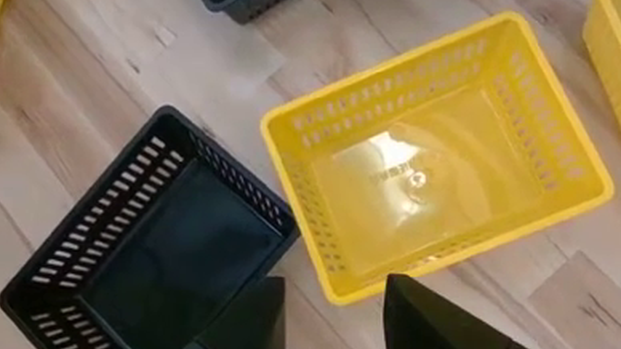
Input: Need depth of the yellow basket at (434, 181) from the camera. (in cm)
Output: Approximately 33.0cm.
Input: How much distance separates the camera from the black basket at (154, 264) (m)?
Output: Approximately 0.339m.
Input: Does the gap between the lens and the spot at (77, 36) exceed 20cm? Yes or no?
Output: Yes.
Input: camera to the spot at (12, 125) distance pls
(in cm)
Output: Approximately 37.8cm.
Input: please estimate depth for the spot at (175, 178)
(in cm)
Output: Approximately 34.8cm.
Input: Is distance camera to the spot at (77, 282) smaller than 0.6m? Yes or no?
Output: Yes.
